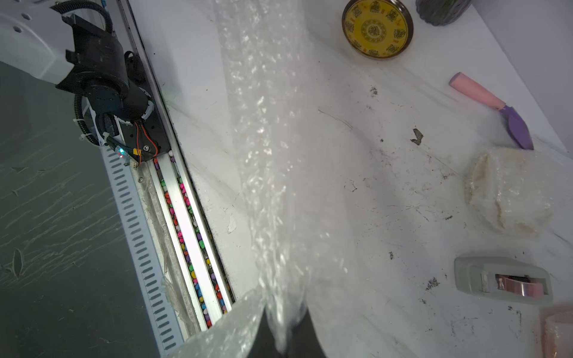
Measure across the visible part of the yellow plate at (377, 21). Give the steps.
True span ≈ 15.3 cm
Edge pixels: (343, 29), (413, 29)
Span in the image = 413 − 343 = 70 px
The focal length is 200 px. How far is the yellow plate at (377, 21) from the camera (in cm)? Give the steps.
Depth = focal length × true span ÷ span in the image = 200 × 15.3 ÷ 70 = 43.7 cm
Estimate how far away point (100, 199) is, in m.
0.364
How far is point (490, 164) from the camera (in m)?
0.368
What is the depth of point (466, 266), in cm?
35.0
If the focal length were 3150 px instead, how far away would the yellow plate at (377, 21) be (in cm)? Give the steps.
Depth = focal length × true span ÷ span in the image = 3150 × 15.3 ÷ 70 = 688.5 cm
